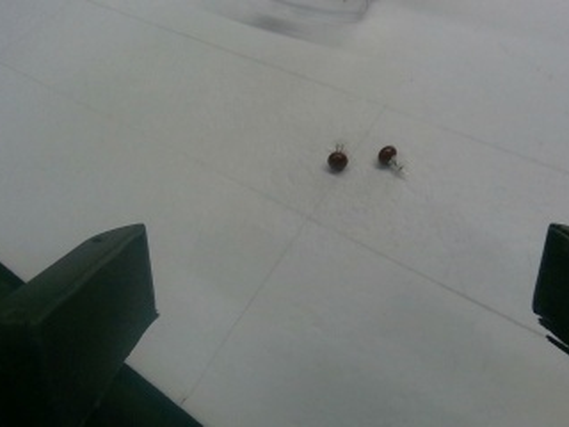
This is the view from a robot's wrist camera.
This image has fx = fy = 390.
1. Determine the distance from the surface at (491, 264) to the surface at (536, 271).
2.1 cm.
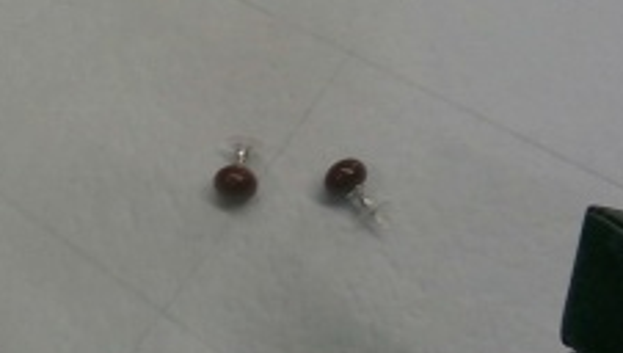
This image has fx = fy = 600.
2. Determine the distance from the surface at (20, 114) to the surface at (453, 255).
12.8 cm.
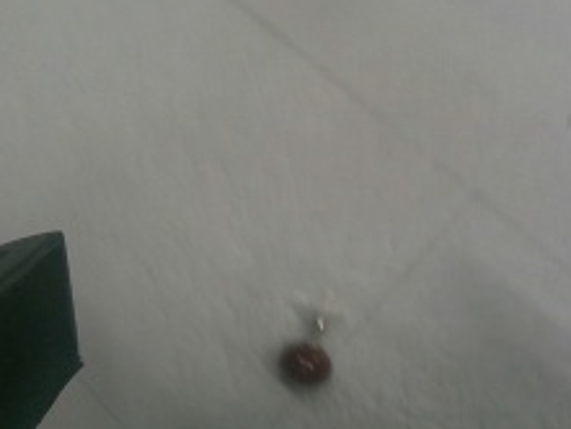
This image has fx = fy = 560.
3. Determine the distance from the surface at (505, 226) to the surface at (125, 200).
9.3 cm.
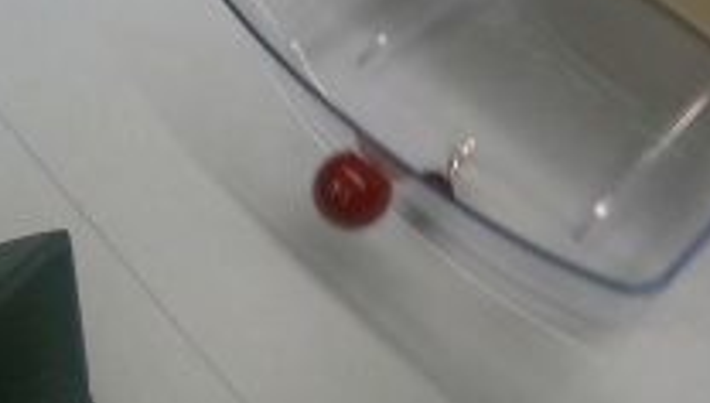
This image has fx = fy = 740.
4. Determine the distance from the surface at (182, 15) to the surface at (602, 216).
13.5 cm.
